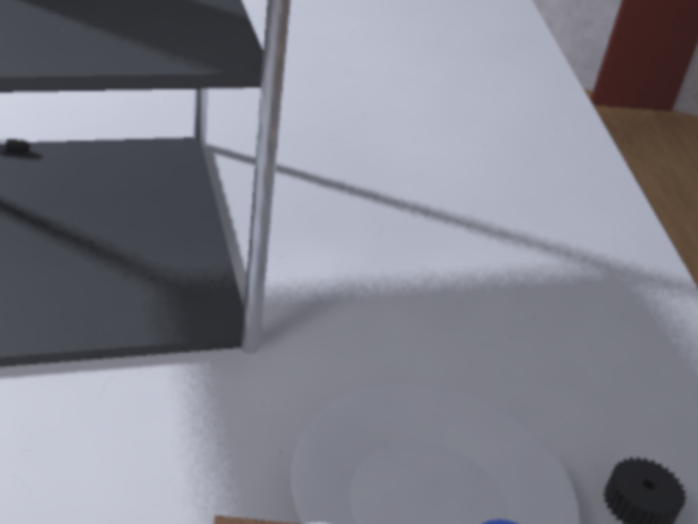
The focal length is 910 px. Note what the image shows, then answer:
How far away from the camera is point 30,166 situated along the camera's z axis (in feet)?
2.682

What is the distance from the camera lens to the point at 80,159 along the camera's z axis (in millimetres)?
837

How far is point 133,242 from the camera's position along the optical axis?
2.452ft

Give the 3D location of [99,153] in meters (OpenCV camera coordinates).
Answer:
(-0.237, -0.103, 0.850)

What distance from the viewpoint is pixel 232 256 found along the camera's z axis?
0.766 meters

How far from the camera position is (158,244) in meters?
0.750

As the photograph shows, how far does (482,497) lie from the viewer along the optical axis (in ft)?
1.949

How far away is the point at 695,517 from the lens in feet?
2.001

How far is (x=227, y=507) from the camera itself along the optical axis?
564 millimetres

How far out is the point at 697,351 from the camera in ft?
2.445
